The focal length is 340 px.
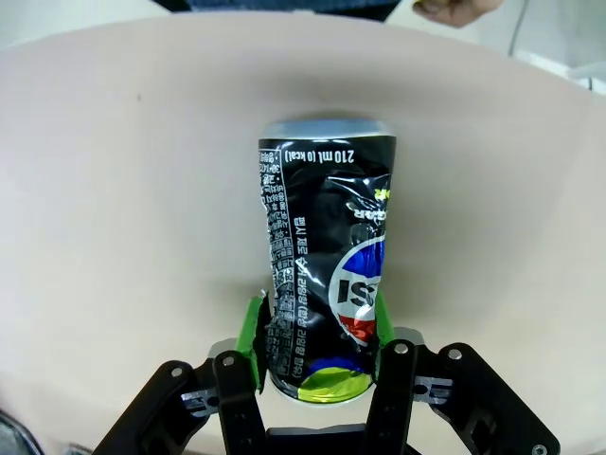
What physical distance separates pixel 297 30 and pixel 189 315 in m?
0.157

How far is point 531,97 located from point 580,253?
9.3 cm

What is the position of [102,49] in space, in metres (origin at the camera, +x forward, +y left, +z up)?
(0.151, 0.111, 0.102)

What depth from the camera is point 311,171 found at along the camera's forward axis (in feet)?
0.391

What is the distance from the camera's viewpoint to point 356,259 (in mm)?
125

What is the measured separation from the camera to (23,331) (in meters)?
0.205

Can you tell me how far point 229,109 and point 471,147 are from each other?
0.116 metres

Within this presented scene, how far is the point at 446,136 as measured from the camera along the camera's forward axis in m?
0.148

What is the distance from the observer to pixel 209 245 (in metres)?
0.171

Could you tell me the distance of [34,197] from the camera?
175 mm

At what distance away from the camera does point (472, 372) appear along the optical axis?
0.296ft

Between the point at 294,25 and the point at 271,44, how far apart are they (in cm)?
1.5

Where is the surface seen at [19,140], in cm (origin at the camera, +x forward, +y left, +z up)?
(16.7, 18.7, 6.1)

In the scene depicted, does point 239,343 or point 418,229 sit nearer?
point 239,343

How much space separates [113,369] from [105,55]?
0.650 feet

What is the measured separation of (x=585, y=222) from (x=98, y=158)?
27.6 cm

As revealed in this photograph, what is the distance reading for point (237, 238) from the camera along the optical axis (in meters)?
0.169

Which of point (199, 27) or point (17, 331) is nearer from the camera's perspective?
point (199, 27)

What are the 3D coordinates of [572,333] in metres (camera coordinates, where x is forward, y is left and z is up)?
(0.165, -0.171, -0.063)

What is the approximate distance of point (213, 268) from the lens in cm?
17.4

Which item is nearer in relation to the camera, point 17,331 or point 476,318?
point 476,318

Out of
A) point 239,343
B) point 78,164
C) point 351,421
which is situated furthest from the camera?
point 351,421

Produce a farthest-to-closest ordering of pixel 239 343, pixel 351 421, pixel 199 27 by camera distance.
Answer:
pixel 351 421
pixel 199 27
pixel 239 343
